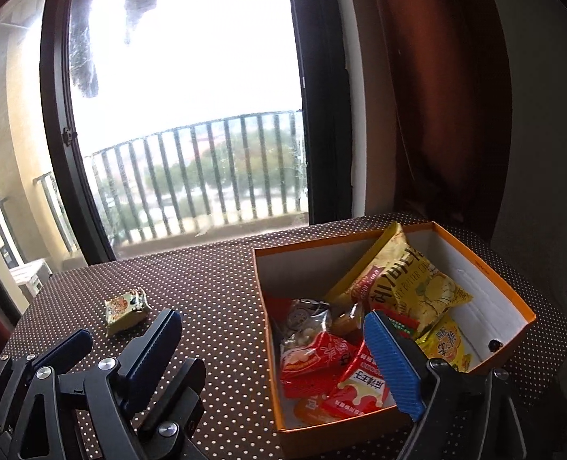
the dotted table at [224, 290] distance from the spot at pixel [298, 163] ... 19.0 in
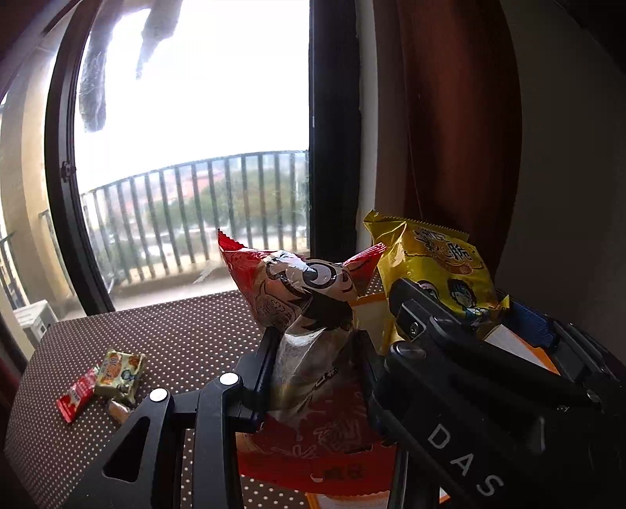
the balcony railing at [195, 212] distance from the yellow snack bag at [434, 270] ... 23.5 in
